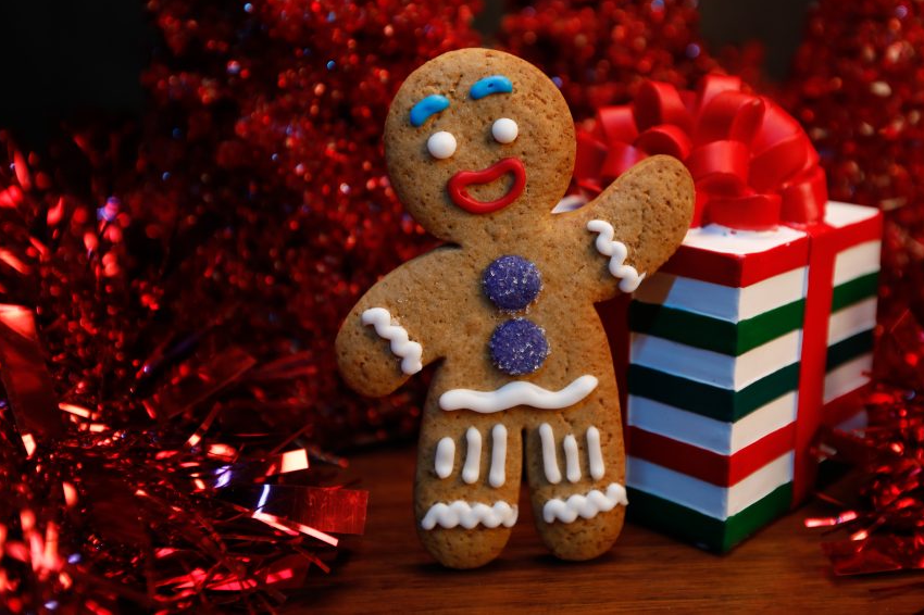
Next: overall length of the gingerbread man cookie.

about 13.7 cm

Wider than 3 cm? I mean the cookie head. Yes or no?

yes

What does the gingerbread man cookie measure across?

about 9.0 cm

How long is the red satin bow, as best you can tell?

about 7.6 cm

